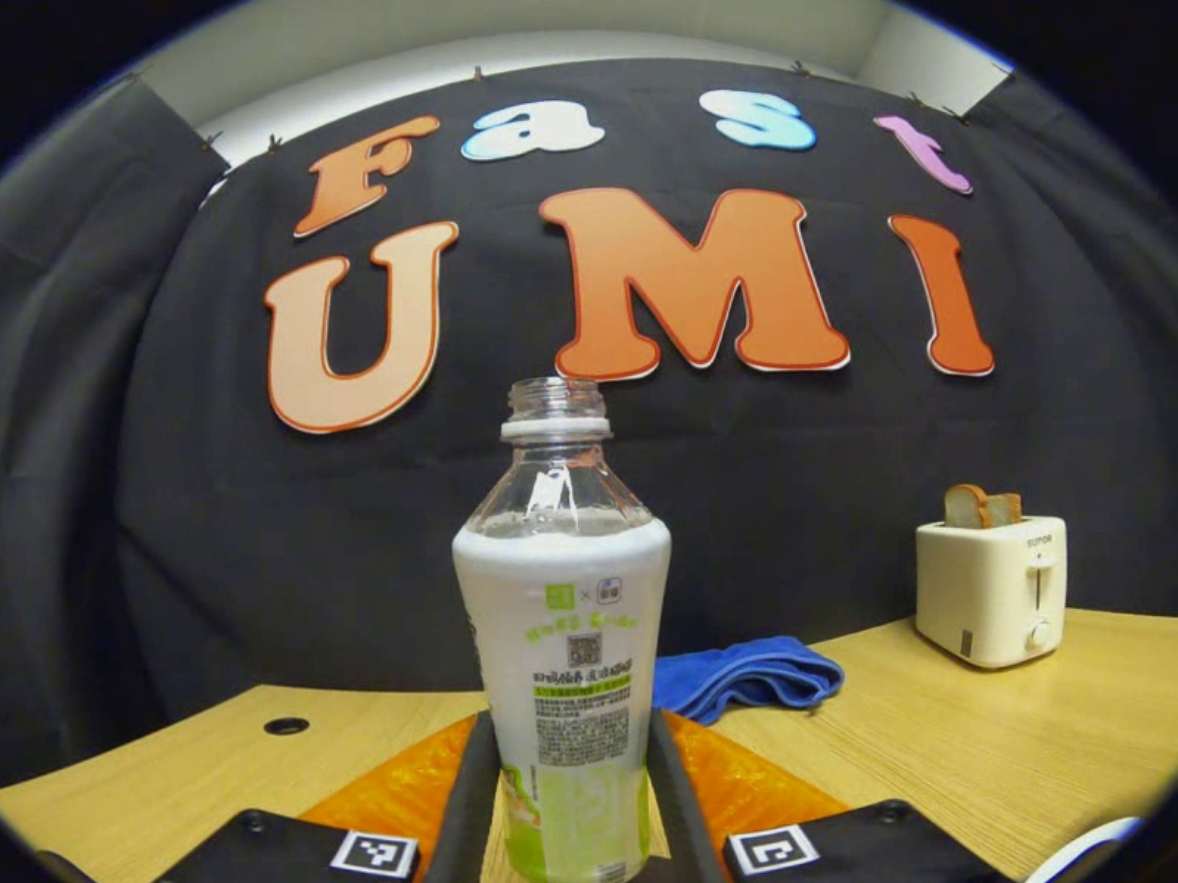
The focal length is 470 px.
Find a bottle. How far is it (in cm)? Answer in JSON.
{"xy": [563, 546], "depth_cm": 9.5}
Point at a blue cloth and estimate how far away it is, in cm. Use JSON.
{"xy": [767, 671], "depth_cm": 36.7}
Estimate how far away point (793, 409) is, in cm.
46.0
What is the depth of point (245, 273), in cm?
56.3
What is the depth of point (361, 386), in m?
0.50
